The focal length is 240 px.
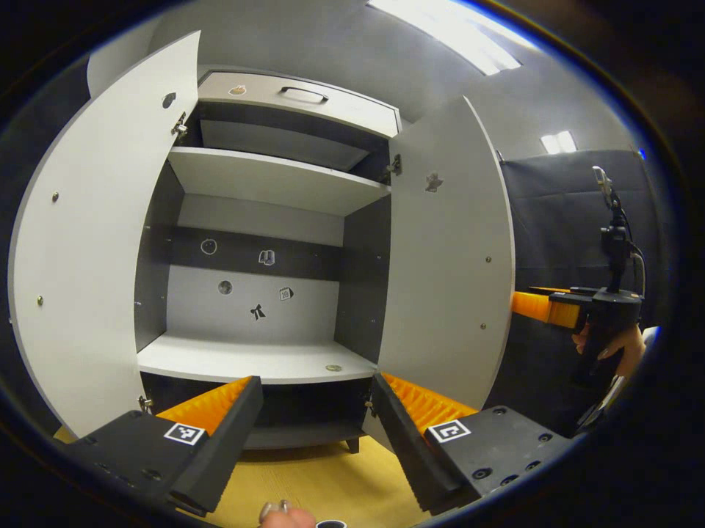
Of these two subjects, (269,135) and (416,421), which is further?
(269,135)

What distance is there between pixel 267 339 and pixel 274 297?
142 millimetres

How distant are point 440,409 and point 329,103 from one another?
2.084ft

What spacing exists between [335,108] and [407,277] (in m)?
0.469

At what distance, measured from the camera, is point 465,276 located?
0.312 meters

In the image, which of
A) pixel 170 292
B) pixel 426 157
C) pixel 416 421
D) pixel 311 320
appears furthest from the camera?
pixel 311 320

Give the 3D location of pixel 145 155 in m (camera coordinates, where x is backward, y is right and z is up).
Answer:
(-0.203, -0.289, 0.187)

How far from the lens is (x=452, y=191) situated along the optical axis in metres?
0.345

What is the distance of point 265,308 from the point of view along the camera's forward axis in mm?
605

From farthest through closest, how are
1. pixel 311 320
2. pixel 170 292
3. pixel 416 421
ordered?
1. pixel 311 320
2. pixel 170 292
3. pixel 416 421

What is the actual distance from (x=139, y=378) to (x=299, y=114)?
0.699 meters

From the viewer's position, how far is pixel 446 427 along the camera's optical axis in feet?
0.237

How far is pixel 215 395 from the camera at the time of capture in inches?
3.83

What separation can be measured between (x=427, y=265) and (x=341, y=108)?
0.458m

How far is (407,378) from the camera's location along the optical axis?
1.211 feet

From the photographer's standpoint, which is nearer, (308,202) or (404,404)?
(404,404)

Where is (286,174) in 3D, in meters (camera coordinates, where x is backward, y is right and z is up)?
(-0.456, -0.134, 0.219)

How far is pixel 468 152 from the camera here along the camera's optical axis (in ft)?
1.011

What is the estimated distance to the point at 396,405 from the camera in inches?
4.14

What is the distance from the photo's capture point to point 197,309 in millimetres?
517

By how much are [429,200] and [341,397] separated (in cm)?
59.3

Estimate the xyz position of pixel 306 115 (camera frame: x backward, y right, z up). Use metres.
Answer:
(-0.431, -0.088, 0.388)

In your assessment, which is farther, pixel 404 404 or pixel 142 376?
pixel 142 376
